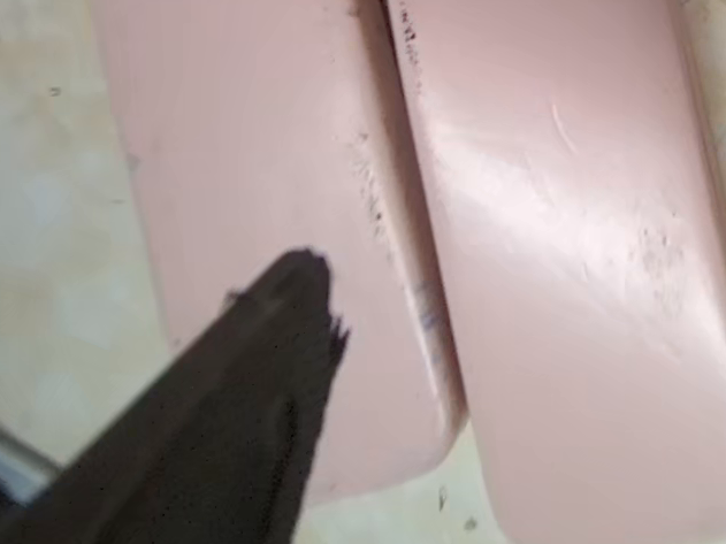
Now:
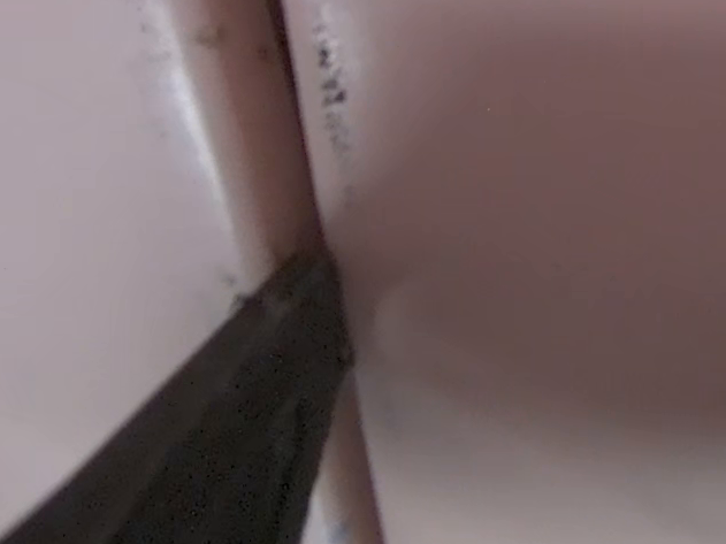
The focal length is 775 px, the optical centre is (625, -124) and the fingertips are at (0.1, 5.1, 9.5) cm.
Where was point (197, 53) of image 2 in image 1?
[348, 20]
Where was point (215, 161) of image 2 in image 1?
[357, 74]
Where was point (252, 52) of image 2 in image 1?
[373, 20]
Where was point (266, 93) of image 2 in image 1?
[379, 39]
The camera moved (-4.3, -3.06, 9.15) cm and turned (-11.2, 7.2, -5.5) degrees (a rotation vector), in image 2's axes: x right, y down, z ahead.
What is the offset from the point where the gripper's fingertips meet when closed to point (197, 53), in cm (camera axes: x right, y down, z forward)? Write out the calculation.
Same point in image 1: (348, 20)
Lens distortion: small
With the camera's turn undone = (348, 20) rotated by (11.2, -7.2, 5.5) degrees = (231, -162)
Parallax in y = -162 - 53 = -215 px
Pixels from centre = -162 - (-124) = -38 px
Depth = (focal length · move down - pixels from centre · move ahead) / parallax = (775 · (-3.06) - (-38) · 9.15) / (-215) = (-2371.5 - (-347.7)) / (-215) = -2023.8 / (-215) = 9.4 cm
Right of the camera = (x - centre x) · depth / focal length = (197 - 625) · 9.4 / 775 = -5.2 cm
Down from the camera = (y - centre y) · depth / focal length = (53 - (-124)) · 9.4 / 775 = 2.1 cm
Offset = (right, down, depth) - fingertips = (-5.2, 2.1, 9.4) - (0.1, 5.1, 9.5) = (-5.3, -3.0, -0.1) cm
Between the fingers? no
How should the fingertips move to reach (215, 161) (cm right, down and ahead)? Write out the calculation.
Same point in image 1: (357, 74)
Lens distortion: small
With the camera's turn undone = (357, 74) rotated by (11.2, -7.2, 5.5) degrees = (240, -107)
Parallax in y = -107 - 161 = -268 px
Pixels from centre = -107 - (-124) = 17 px
Depth = (focal length · move down - pixels from centre · move ahead) / parallax = (775 · (-3.06) - 17 · 9.15) / (-268) = (-2371.5 - 155.55) / (-268) = -2527.05 / (-268) = 9.4 cm
Right of the camera ≈ -5.0 cm
Down from the camera ≈ 3.2 cm
Offset = (right, down, depth) - fingertips = (-5.0, 3.2, 9.4) - (0.1, 5.1, 9.5) = (-5.1, -1.9, -0.1) cm
Between the fingers? no
